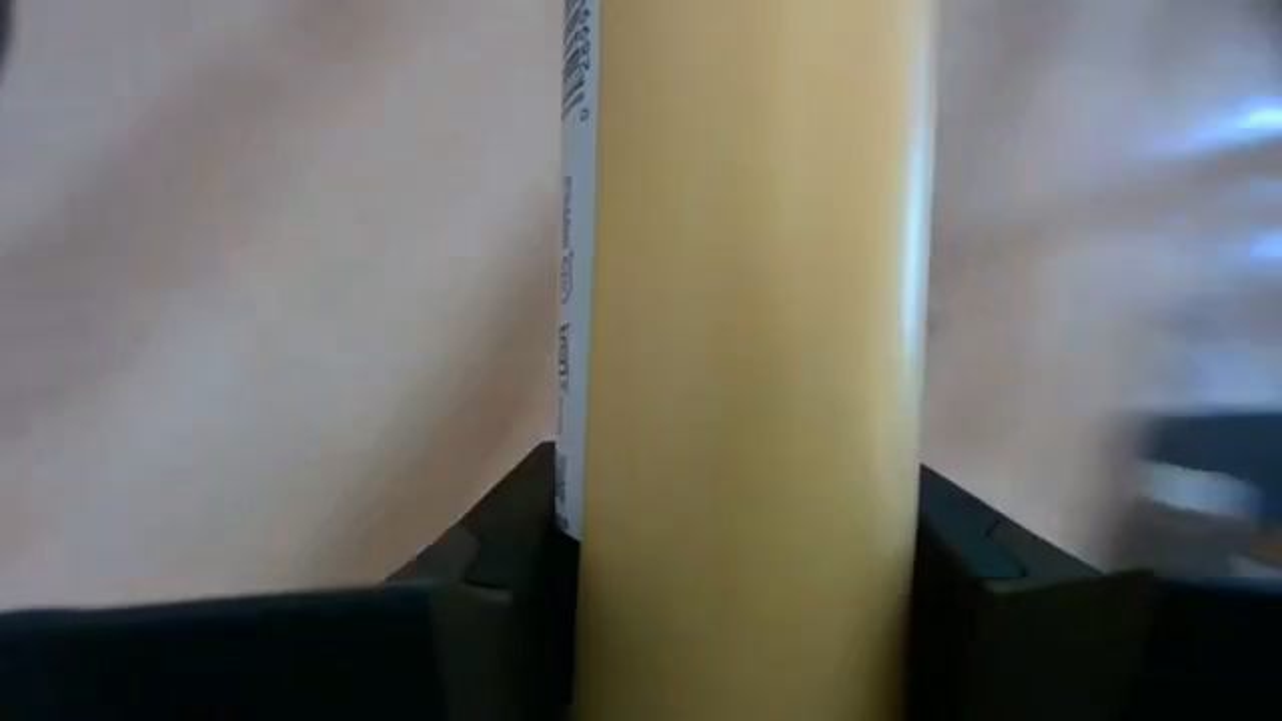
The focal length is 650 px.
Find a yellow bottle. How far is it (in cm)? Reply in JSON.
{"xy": [742, 361], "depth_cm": 6.8}
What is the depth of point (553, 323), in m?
0.20
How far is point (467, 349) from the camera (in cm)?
18.7
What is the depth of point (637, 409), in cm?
7.1
